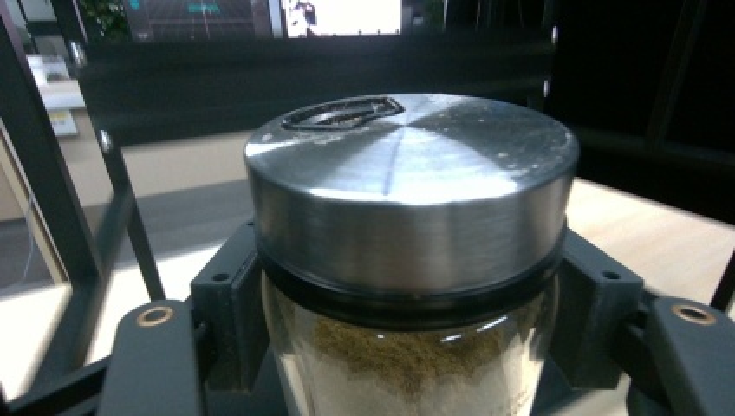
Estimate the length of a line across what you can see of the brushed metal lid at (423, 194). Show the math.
Real size ≈ 5.4 cm
Opposite edges: (253, 194), (567, 194)
Size in the image = 567 - 253 = 314 px
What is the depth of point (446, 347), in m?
0.06
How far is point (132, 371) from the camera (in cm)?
5.4
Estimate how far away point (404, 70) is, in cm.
26.3
